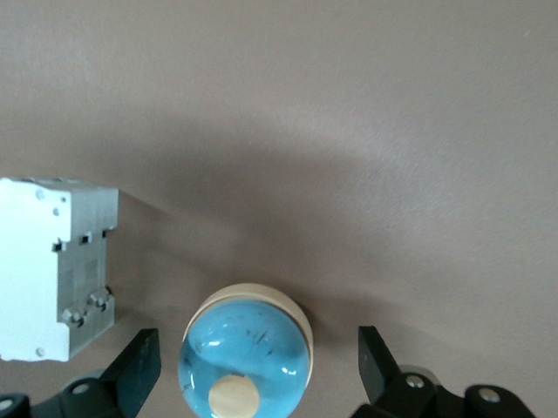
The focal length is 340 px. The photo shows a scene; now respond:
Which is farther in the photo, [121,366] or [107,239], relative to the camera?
[107,239]

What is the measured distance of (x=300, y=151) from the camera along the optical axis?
157 mm

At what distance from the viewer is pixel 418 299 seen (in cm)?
16.0

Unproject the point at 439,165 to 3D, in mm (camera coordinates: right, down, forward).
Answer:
(72, -21, 153)

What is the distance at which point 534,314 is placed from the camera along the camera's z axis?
156 millimetres

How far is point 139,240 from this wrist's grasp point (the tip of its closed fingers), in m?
0.074

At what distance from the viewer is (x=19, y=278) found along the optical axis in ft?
0.452

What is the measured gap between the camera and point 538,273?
0.506ft

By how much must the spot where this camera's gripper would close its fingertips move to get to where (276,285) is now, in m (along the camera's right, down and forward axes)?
(0.009, -0.023, 0.001)

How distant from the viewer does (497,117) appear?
0.148 meters

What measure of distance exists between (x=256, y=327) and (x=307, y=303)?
0.036 m

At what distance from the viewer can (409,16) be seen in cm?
14.6

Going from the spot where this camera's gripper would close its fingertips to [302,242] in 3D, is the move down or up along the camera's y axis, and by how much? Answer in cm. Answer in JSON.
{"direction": "up", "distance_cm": 4.4}

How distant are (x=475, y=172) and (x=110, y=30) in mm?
181

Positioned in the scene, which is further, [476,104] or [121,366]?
[476,104]

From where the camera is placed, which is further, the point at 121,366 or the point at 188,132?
the point at 188,132

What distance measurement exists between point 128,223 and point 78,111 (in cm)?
5.9

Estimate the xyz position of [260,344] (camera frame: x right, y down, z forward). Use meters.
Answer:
(-0.008, 0.053, 0.133)

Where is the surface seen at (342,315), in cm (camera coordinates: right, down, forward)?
(3.0, 5.1, 16.4)

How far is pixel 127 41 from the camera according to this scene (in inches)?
6.16

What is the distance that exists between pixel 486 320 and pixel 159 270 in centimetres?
16.0

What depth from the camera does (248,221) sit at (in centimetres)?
16.2

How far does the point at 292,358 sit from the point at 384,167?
0.092 m

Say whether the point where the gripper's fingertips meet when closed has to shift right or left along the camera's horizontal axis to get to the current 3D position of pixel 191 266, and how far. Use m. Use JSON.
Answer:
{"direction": "left", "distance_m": 0.033}

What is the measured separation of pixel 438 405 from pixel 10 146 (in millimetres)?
213
